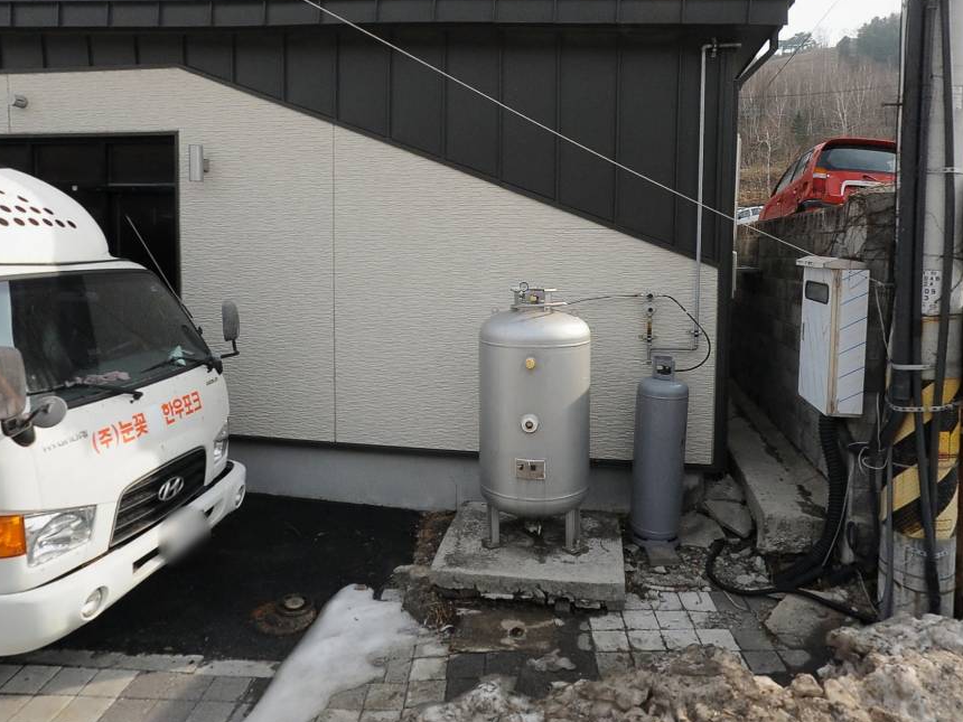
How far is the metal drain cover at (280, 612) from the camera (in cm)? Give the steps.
Opposite edges: (254, 627), (315, 607)
Real span ≈ 38.6 cm
Apparent span = √((315 - 254)² + (627 - 607)²) = 64 px
Focal length ≈ 700 px
Distance from the camera = focal length × real span / apparent span = 700 × 38.6 / 64 = 422.2 cm
